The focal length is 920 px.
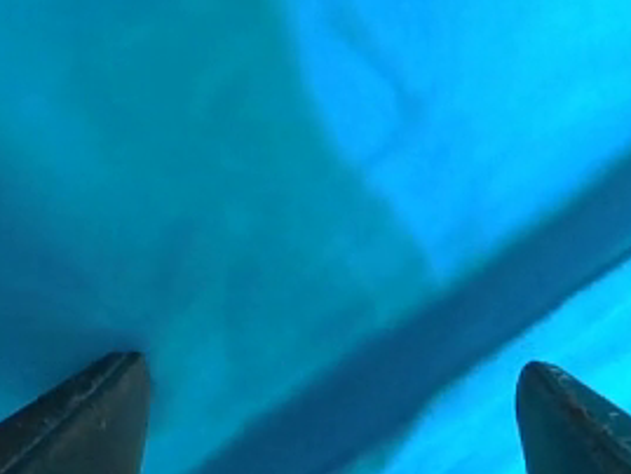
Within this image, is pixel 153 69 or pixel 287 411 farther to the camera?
pixel 287 411

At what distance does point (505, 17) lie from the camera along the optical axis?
146 mm

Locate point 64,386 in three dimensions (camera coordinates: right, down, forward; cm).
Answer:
(-3.4, 2.1, 12.6)

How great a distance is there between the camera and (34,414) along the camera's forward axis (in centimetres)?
11.4

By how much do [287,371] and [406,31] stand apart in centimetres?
6.5

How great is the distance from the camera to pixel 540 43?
0.151m

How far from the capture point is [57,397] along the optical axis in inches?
4.75

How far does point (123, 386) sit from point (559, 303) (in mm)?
93

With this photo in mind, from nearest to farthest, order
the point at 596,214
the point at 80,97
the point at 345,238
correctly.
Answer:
the point at 80,97, the point at 345,238, the point at 596,214

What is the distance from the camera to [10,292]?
0.449 ft

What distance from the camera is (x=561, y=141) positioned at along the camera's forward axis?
16.3cm

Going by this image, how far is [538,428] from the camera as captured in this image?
13.5 centimetres

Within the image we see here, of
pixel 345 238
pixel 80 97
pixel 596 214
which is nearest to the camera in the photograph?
pixel 80 97

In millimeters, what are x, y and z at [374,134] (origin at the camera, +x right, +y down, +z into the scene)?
(9, -16, 147)

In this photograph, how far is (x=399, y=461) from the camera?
191 millimetres

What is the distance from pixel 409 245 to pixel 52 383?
0.212ft

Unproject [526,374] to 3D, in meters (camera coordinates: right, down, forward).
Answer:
(0.035, 0.023, 0.151)

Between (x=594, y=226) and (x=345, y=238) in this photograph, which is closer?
(x=345, y=238)

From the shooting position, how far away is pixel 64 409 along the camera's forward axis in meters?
0.115

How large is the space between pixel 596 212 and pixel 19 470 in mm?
121

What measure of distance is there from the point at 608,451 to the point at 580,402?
0.019 m

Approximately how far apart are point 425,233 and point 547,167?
2.6 centimetres

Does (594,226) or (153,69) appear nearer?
(153,69)
